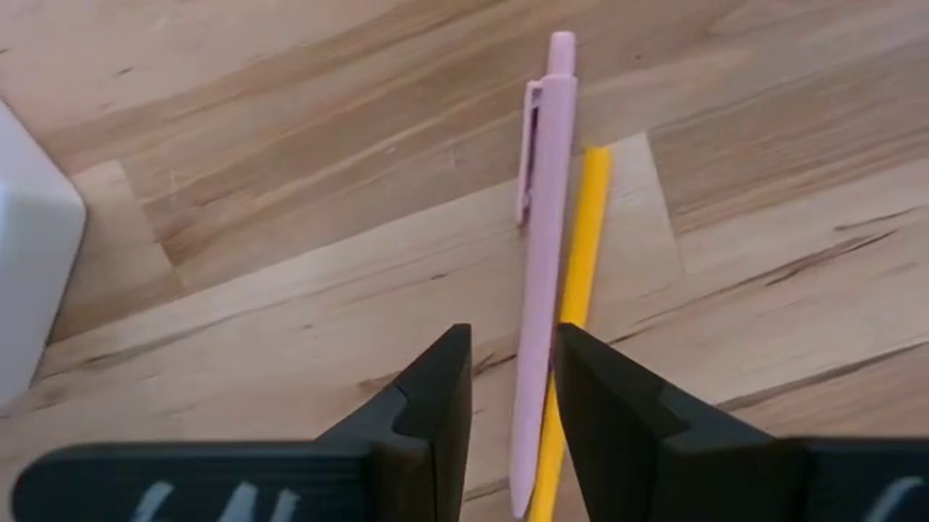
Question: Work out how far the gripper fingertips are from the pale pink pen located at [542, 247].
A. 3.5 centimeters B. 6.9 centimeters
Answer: A. 3.5 centimeters

